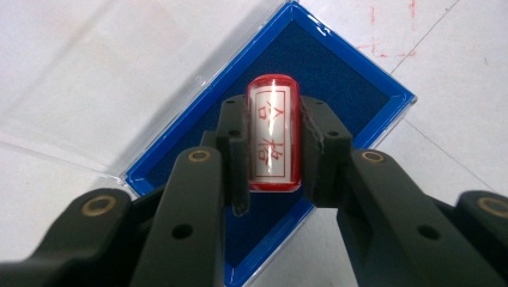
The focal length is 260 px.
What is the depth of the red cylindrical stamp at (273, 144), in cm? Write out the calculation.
Physical span ~ 4.7 cm
Edge pixels: (273, 74), (273, 190)
Span in the image = 190 - 74 = 116 px
Distance from the camera = focal length * physical span / span in the image = 260 * 4.7 / 116 = 10.5 cm
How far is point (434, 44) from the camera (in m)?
0.146
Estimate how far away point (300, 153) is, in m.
0.106
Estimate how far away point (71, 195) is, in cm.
15.5
